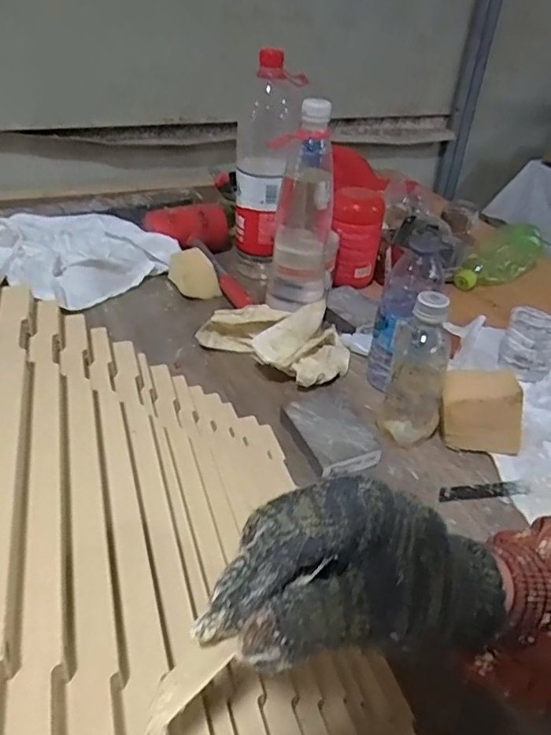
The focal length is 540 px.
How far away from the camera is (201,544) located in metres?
0.342

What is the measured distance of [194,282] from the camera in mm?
800

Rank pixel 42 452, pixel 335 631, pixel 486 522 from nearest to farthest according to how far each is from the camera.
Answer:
1. pixel 335 631
2. pixel 42 452
3. pixel 486 522

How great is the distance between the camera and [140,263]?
834 mm

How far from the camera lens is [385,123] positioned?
1.315 m

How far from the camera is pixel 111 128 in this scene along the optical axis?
113.0cm

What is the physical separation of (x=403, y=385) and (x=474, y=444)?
0.333 ft

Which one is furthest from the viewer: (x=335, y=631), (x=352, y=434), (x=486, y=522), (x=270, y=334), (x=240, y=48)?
(x=240, y=48)

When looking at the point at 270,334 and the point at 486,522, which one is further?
the point at 270,334

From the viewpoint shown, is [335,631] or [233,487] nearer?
[335,631]

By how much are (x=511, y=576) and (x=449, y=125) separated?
54.99 inches

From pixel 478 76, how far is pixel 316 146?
51.40 inches

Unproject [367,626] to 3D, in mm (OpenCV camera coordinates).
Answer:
(34, 97, 204)

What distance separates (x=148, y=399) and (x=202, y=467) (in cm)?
7.3

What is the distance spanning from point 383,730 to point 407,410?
0.309 metres

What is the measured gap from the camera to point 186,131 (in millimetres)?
1198

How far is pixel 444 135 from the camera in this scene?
1.388m

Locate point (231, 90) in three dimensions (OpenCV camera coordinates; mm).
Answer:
(-104, -652, 1278)

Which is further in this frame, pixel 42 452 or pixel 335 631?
pixel 42 452

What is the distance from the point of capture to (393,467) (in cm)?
55.4

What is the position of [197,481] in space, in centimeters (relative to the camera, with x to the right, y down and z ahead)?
(-5.7, 8.2, 39.4)

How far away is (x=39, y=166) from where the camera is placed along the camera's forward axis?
1.126 meters

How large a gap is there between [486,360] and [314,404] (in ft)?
0.871
